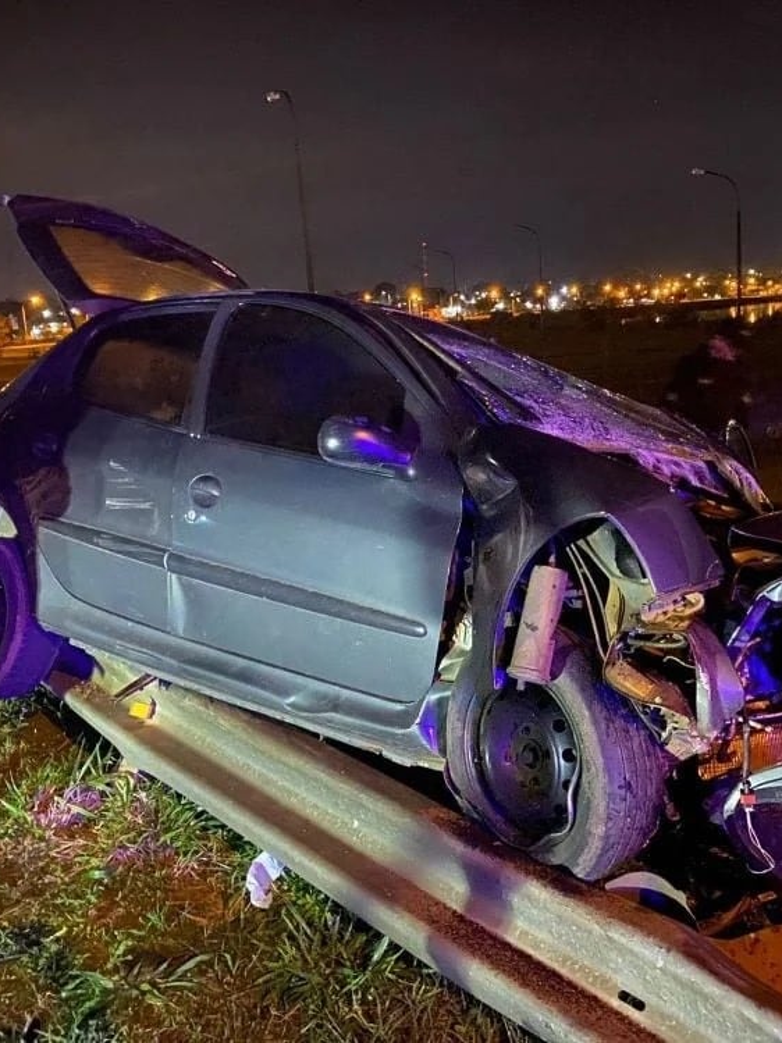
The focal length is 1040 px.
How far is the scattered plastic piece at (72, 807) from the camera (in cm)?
391.8
